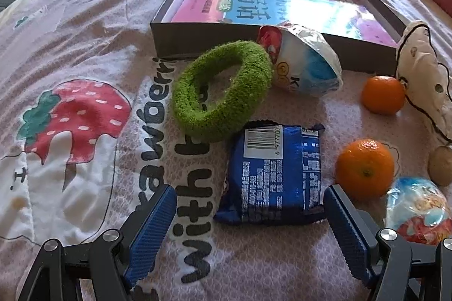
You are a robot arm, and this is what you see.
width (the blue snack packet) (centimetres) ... 5
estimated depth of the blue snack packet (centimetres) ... 12
